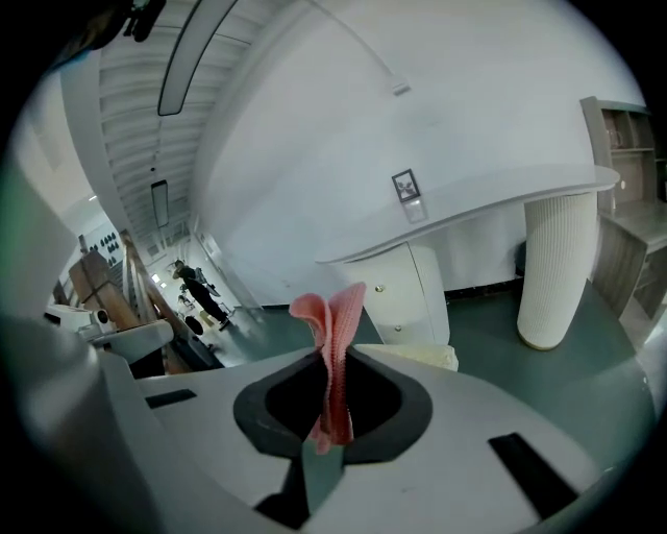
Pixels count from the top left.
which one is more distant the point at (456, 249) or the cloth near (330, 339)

point at (456, 249)

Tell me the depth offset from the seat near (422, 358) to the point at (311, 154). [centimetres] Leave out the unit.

53.1

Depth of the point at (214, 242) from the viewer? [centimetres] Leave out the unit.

237.9

